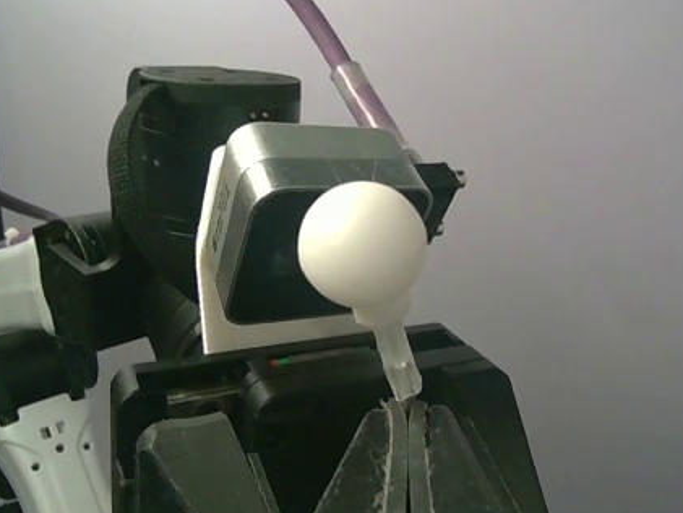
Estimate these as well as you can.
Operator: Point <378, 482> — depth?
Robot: I'd estimate 73 millimeters.
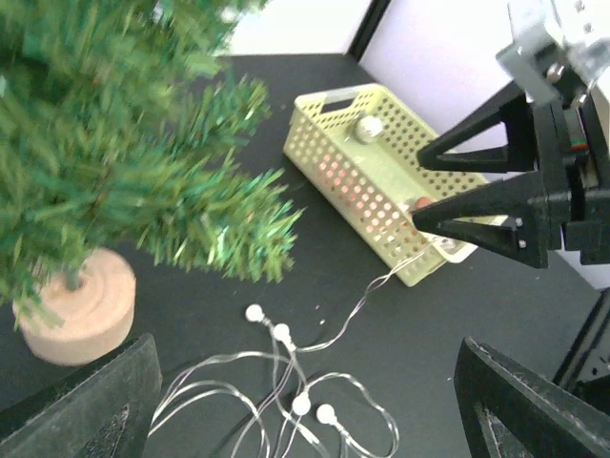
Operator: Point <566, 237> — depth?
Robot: I'd estimate 191 millimeters.
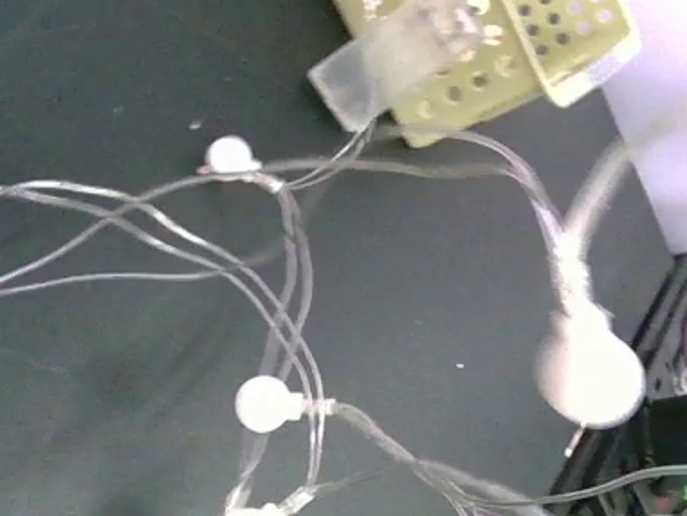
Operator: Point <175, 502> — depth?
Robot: I'd estimate 215 millimeters.
